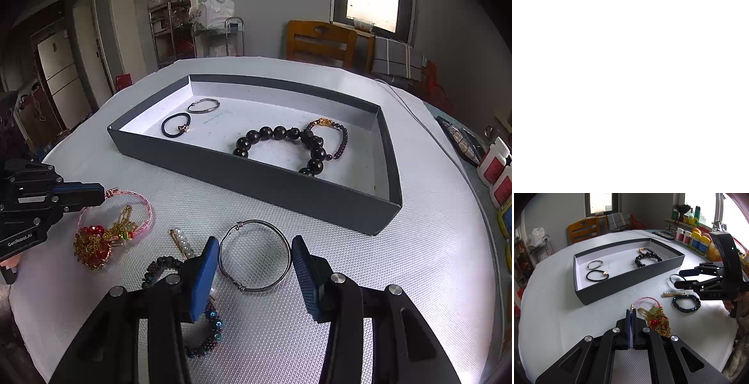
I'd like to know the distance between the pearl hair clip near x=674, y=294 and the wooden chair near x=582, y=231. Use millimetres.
1230 mm
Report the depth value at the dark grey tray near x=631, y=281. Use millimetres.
177 mm
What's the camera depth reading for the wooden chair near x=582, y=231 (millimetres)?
844 mm
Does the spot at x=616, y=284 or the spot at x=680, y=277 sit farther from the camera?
the spot at x=680, y=277
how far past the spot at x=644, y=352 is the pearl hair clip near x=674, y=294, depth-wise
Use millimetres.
69 mm
